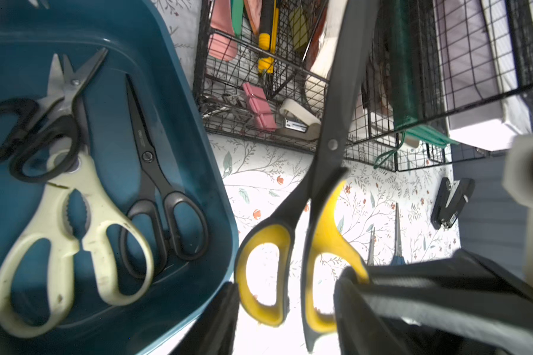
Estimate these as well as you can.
Question: Lateral offset direction of the cream-handled scissors at x=48, y=225 relative to the TCP: left or right?
Answer: I'm going with left.

Question: In this picture, how far from the camera is the cream-handled scissors at x=48, y=225? No need to be exact.
Answer: I'd estimate 14 cm.

